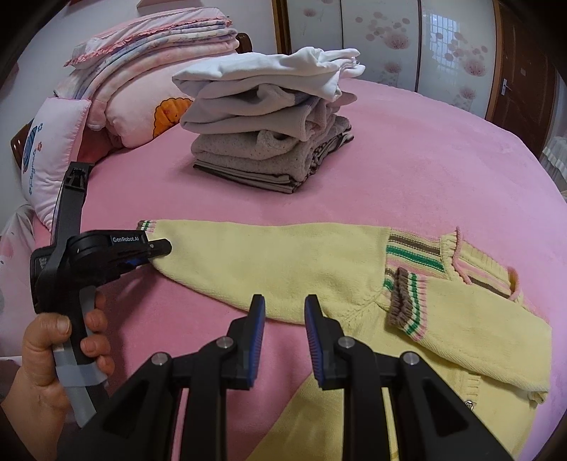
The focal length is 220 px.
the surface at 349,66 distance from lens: 0.232 m
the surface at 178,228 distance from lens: 0.265 m
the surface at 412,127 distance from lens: 0.465 m
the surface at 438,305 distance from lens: 0.163 m
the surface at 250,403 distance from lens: 0.141 m
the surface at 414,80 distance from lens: 1.213 m
